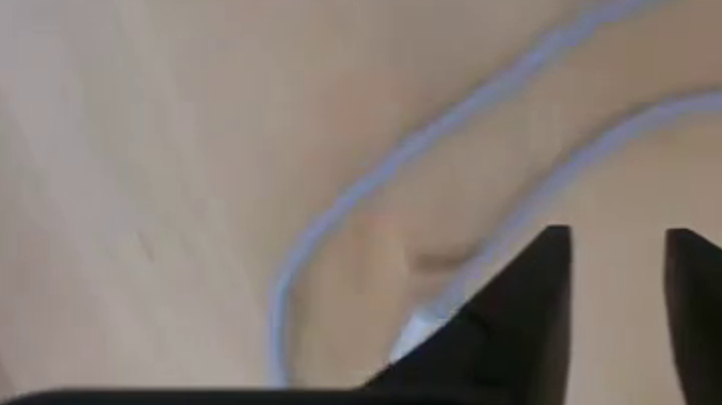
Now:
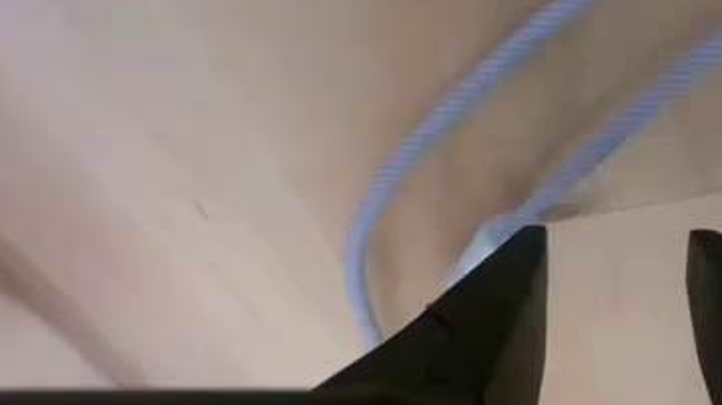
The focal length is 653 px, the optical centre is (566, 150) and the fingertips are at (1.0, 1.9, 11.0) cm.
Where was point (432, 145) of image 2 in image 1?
[362, 202]
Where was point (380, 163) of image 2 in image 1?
[312, 215]
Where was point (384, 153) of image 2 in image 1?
[315, 208]
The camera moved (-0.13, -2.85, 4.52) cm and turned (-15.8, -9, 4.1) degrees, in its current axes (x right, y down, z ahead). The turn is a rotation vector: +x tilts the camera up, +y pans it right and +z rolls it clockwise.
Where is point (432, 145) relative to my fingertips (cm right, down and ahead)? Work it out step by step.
Same point in image 1: (362, 202)
Lens distortion: small
With the camera's turn undone = (362, 202) rotated by (15.8, 9, -4.1) degrees = (466, 32)
Parallax in y = 32 - 145 = -113 px
Pixels from centre = 32 - 150 = -118 px
Depth = (focal length × move down - pixels from centre × move ahead) / parallax = (653 × (-2.85) - (-118) × 4.52) / (-113) = (-1861.05 - (-533.36)) / (-113) = -1327.69 / (-113) = 11.7 cm
Right of the camera = (x - centre x) × depth / focal length = (432 - 566) × 11.7 / 653 = -2.4 cm
Down from the camera = (y - centre y) × depth / focal length = (145 - 150) × 11.7 / 653 = -0.1 cm
Offset = (right, down, depth) - fingertips = (-2.4, -0.1, 11.7) - (1.0, 1.9, 11.0) = (-3.4, -2.0, 0.7) cm
Between the fingers? maybe
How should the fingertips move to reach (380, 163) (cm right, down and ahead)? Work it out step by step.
Same point in image 1: (312, 215)
Lens distortion: small
With the camera's turn undone = (312, 215) rotated by (15.8, 9, -4.1) degrees = (422, 48)
Parallax in y = 48 - 163 = -115 px
Pixels from centre = 48 - 150 = -102 px
Depth = (focal length × move down - pixels from centre × move ahead) / parallax = (653 × (-2.85) - (-102) × 4.52) / (-115) = (-1861.05 - (-461.04)) / (-115) = -1400.01 / (-115) = 12.2 cm
Right of the camera = (x - centre x) × depth / focal length = (380 - 566) × 12.2 / 653 = -3.5 cm
Down from the camera = (y - centre y) × depth / focal length = (163 - 150) × 12.2 / 653 = 0.2 cm
Offset = (right, down, depth) - fingertips = (-3.5, 0.2, 12.2) - (1.0, 1.9, 11.0) = (-4.5, -1.7, 1.2) cm
Between the fingers? no
